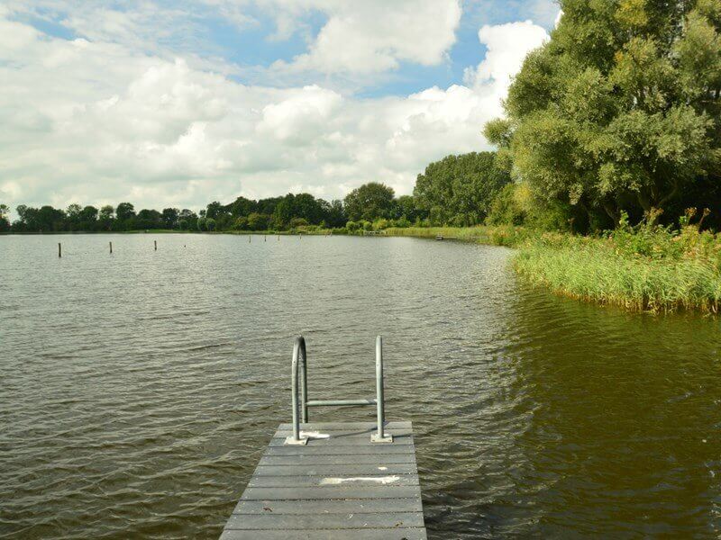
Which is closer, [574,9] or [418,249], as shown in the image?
[574,9]

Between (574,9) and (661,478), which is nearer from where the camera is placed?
(661,478)

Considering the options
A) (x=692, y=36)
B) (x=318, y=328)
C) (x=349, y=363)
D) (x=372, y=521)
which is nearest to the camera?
(x=372, y=521)

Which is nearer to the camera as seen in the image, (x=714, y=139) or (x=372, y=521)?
(x=372, y=521)

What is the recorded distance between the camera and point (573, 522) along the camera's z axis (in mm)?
6773

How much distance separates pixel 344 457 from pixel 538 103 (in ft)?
117

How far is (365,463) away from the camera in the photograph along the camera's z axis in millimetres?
5840

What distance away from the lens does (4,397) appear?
12.1 m

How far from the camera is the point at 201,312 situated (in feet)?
77.3

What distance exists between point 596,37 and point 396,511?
115ft

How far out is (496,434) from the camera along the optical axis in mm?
9688

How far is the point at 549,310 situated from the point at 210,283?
76.1 ft

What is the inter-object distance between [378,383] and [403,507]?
6.42 feet

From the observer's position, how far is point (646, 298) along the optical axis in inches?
813

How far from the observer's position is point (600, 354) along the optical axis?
1495 cm

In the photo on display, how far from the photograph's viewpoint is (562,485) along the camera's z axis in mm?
7711

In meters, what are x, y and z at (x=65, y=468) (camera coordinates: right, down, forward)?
(-4.94, 3.33, 8.55)

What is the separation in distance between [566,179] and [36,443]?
101ft

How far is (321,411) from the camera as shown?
11.2m

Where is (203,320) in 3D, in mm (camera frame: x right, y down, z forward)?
(-6647, 2152, 21594)

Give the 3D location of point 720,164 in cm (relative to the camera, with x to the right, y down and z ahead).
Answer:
(2164, -636, 3070)

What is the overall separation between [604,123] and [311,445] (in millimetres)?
30296

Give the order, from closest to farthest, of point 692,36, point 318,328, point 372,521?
point 372,521
point 318,328
point 692,36
